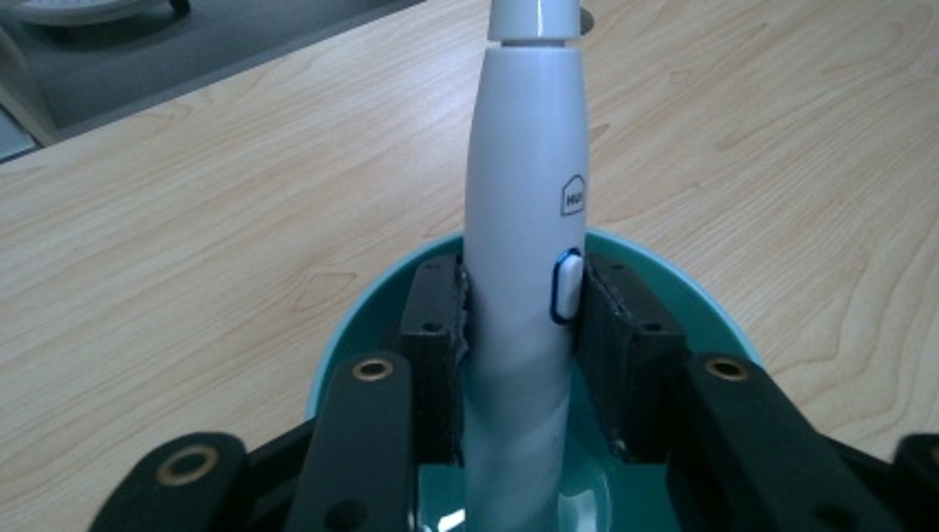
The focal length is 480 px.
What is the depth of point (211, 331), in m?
0.208
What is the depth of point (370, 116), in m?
0.288
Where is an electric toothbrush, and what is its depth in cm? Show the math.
Position in the image: (525, 169)
Edge pixels: (465, 263), (580, 268)
Size in the image = sqrt((580 - 465)^2 + (268 - 263)^2) = 115 px
Real size ≈ 2.2 cm
Distance from the camera = focal length * real size / size in the image = 480 * 2.2 / 115 = 9.2 cm
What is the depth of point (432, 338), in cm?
7.3
